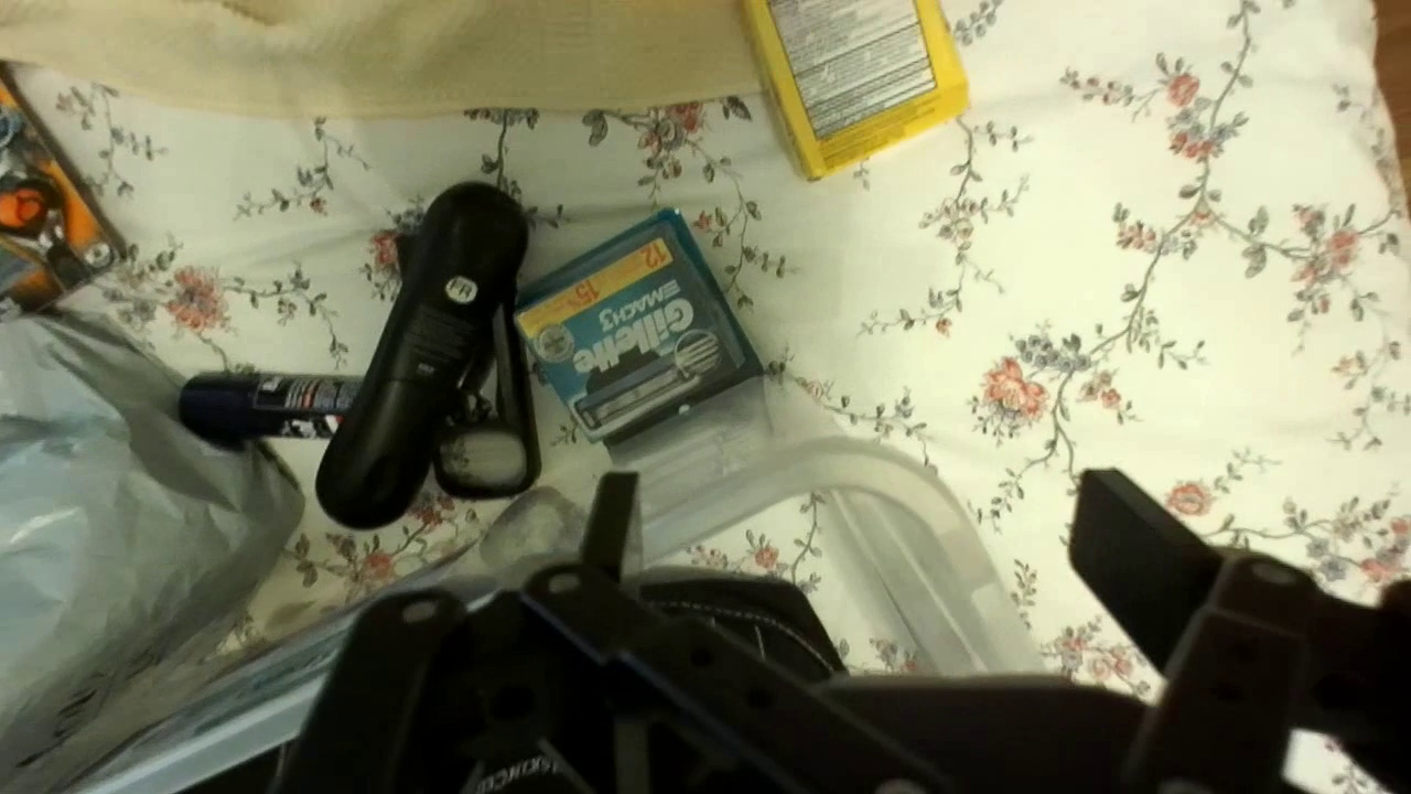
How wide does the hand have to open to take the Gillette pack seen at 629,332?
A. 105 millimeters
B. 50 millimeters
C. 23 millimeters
A
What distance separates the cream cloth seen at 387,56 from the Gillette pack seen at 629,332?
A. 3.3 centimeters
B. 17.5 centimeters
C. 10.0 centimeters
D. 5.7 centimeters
B
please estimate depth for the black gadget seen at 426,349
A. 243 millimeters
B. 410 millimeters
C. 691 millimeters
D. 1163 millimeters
B
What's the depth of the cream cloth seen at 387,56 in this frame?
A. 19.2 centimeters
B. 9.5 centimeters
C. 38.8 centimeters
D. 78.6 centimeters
C
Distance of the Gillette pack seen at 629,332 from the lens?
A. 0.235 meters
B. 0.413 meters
B
